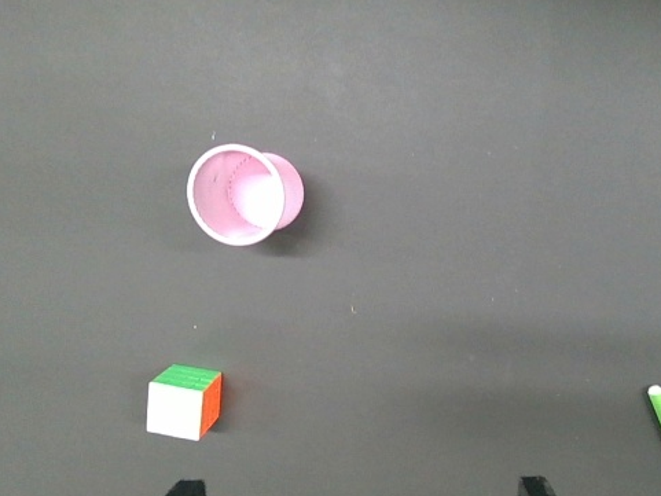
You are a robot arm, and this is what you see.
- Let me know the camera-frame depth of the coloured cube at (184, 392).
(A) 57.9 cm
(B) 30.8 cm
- (A)
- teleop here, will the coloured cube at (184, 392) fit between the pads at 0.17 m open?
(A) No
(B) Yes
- (B)
